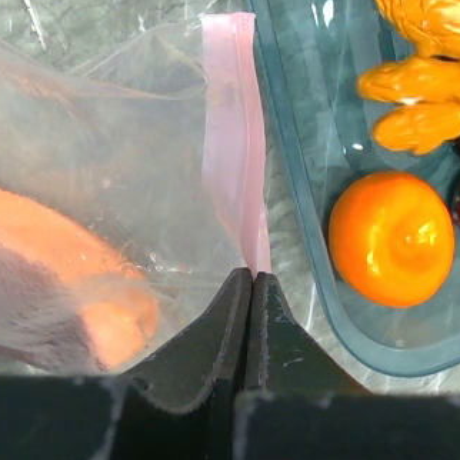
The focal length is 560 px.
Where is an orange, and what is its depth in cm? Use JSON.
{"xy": [390, 227], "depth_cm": 33.1}
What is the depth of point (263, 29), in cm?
33.5
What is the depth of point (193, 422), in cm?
4.8
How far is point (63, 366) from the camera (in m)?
0.261
